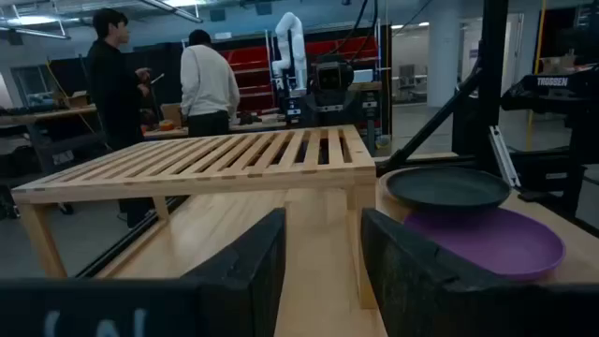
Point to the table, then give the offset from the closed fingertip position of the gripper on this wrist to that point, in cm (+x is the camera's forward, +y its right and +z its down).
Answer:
[226, 217], offset (50.9, -16.3, 7.5)

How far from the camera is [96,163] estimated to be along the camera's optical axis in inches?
17.08

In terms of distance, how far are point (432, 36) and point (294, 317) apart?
4.888 metres

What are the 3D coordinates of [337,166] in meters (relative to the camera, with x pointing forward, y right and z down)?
(0.305, 0.036, -0.005)

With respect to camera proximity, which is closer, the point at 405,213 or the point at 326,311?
the point at 326,311

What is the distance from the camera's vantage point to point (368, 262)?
0.318ft

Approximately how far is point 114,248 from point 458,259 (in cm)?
57.1

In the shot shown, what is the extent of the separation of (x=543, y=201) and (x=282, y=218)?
674 millimetres

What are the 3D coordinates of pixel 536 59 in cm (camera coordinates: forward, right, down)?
(404.2, 317.2, -151.3)

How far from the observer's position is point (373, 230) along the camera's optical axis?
0.092 metres

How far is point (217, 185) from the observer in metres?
0.316

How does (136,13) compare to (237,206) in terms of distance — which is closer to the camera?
(237,206)

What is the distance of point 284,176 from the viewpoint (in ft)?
1.008

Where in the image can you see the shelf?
[206, 160]

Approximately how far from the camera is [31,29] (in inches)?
173.98

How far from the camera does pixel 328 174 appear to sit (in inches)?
11.91

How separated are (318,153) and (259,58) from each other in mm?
4280

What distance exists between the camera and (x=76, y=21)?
4.495m
